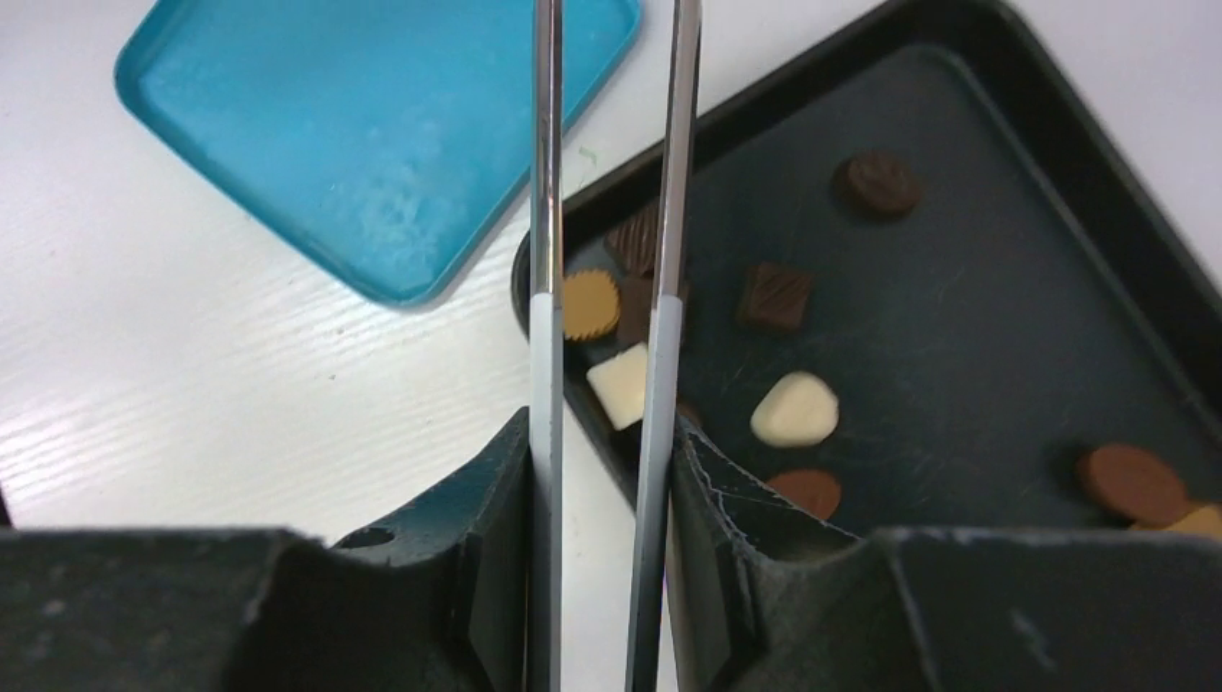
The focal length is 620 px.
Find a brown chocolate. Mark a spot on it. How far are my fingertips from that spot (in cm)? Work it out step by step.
Where the fingertips would meet: at (601, 418), depth ≈ 15.0 cm
Brown chocolate: at (1130, 482), depth ≈ 24.4 cm
Forward = object depth - fingertip depth = 24.4 - 15.0 = 9.4 cm
Right of the fingertips ≈ 20.8 cm
Down from the fingertips ≈ 3.6 cm
Total distance = √(forward² + right² + down²) = √(9.4² + 20.8² + 3.6²) = 23.1 cm
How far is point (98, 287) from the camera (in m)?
0.284
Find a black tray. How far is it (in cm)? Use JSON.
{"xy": [1012, 338], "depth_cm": 26.6}
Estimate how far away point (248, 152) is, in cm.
28.3
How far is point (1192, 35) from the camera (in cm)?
27.1
